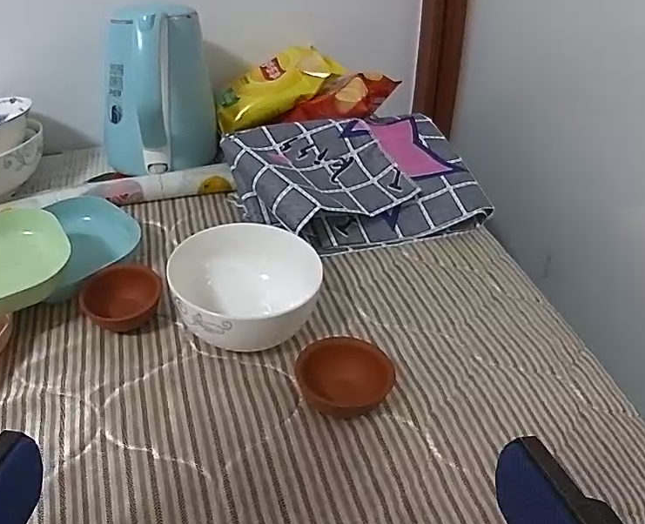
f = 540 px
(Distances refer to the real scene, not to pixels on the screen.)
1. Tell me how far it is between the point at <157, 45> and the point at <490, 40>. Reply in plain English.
I'd say 46.6 centimeters.
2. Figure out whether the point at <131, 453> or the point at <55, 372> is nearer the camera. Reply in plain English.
The point at <131, 453>, by the look of it.
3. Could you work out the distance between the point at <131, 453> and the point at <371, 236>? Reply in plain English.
32.8 centimeters or so.
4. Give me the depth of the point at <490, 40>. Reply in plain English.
Estimated at 70.1 centimeters.
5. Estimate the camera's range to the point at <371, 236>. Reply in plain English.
Approximately 55.6 centimeters.
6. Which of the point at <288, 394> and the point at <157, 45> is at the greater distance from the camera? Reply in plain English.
Probably the point at <157, 45>.
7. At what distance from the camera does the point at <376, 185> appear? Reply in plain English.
Approximately 58.5 centimeters.
